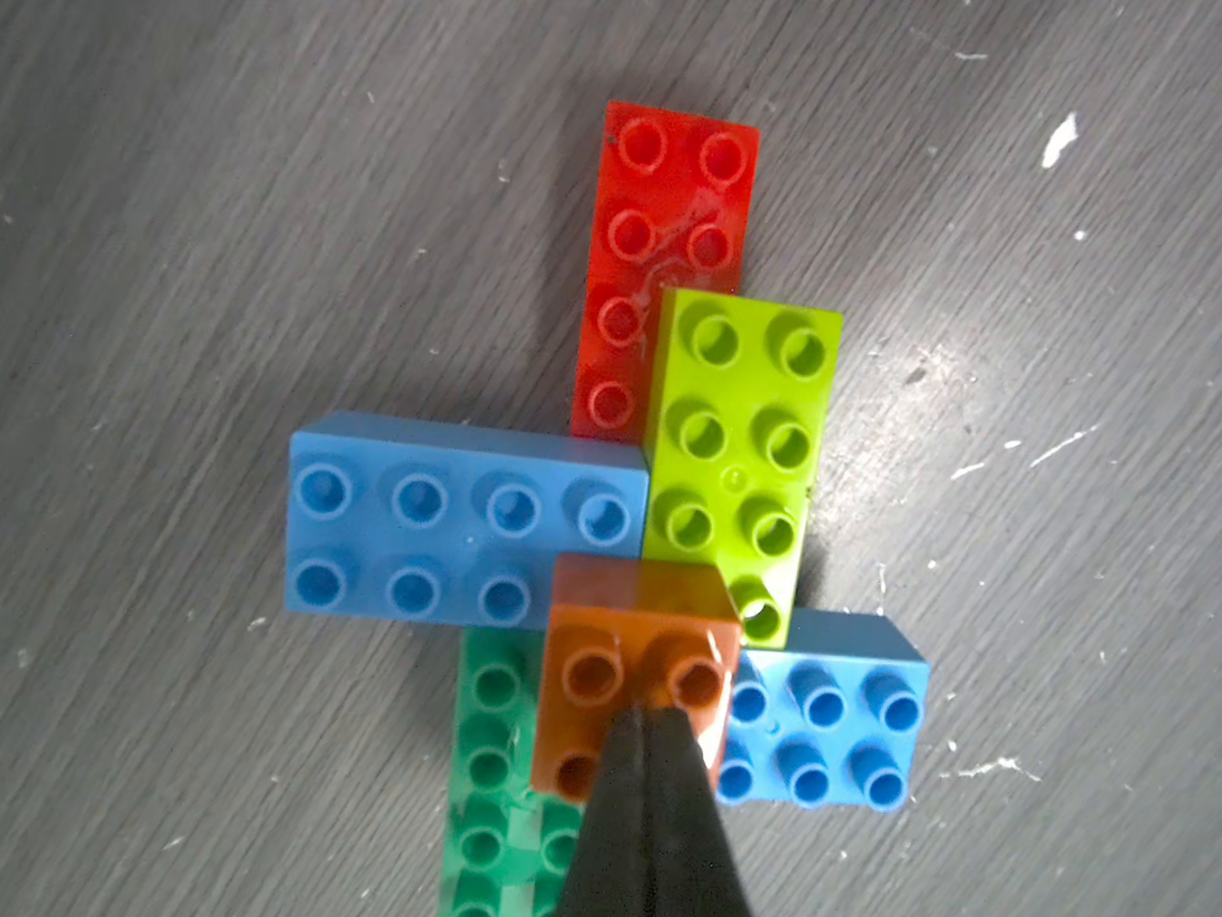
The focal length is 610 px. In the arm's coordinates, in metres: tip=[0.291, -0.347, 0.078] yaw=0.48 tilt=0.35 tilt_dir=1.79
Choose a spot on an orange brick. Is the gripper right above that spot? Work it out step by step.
Orange brick: at (634, 611)
Going straight down, the gripper lands at: (615, 580)
Offset right in the image ≈ -0.001 m
Offset up in the image ≈ 0.020 m (measured parallel to the ground, though from here the point appears below the landing spot)
Image right, in the arm's axes = (cos(yaw), sin(yaw)) = (cos(0.48), sin(0.48)) = (0.887, 0.462)
Image up, in the arm's axes = (-sin(yaw), cos(yaw)) = (-0.462, 0.887)
Move = offset right × image right + offset up × image up = -0.001 × (0.887, 0.462) + 0.020 × (-0.462, 0.887) = (-0.010, 0.017) m
Goal = tip + move = (0.291, -0.347) + (-0.010, 0.017) = (0.281, -0.330) m
Distance to move = √((-0.010)² + 0.017²) = 0.01972 m
Lined up (within 0.02 m)? 0.01972 < 0.02, so yes
